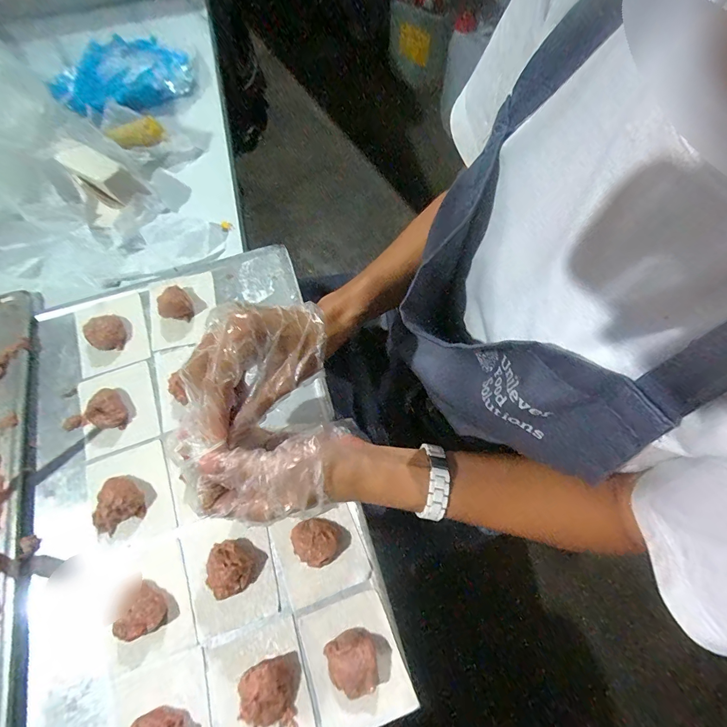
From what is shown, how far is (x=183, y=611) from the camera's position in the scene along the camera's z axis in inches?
11.93

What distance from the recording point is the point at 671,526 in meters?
0.20

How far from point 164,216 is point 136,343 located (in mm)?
159

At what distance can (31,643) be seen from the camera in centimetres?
30.1

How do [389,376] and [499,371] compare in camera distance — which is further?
[389,376]

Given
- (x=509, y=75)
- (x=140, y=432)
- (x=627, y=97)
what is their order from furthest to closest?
(x=140, y=432), (x=509, y=75), (x=627, y=97)

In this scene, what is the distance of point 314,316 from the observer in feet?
0.86

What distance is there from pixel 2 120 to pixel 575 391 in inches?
22.58

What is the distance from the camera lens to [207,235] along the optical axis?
0.42 metres

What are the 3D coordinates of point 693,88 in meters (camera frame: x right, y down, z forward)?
(0.125, -0.104, 0.136)

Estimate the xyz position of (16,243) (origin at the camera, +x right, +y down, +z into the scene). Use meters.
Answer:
(-0.387, -0.134, 0.402)

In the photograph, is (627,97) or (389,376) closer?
(627,97)

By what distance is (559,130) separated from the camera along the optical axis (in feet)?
0.61

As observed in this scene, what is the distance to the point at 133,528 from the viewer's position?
1.066ft

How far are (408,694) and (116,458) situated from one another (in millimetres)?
328

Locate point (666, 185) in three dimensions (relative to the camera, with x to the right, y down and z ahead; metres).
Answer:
(0.124, -0.073, 0.147)

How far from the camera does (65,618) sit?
1.004ft

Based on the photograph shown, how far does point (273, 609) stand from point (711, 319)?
0.35 meters

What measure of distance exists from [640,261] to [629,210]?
0.076ft

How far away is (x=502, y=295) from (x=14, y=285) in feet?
1.74

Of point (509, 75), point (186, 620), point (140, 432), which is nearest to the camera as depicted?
point (509, 75)

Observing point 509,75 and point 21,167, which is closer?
point 509,75

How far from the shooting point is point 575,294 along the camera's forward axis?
187mm
